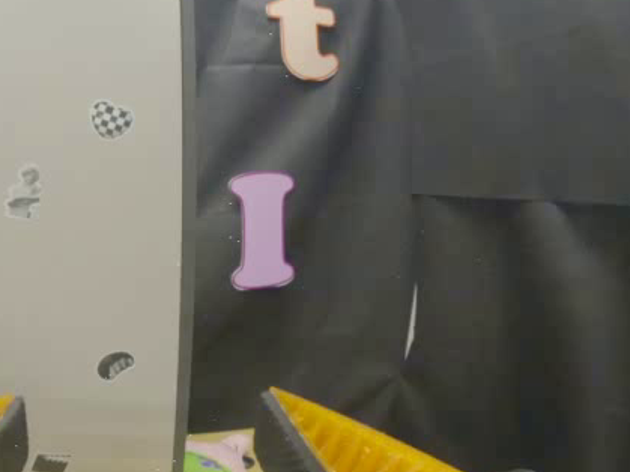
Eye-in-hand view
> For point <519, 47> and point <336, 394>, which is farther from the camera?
point <336, 394>
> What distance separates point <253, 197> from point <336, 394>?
around 0.69 meters
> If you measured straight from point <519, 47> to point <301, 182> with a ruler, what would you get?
around 0.71 meters
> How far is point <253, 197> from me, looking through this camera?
around 1.22 meters
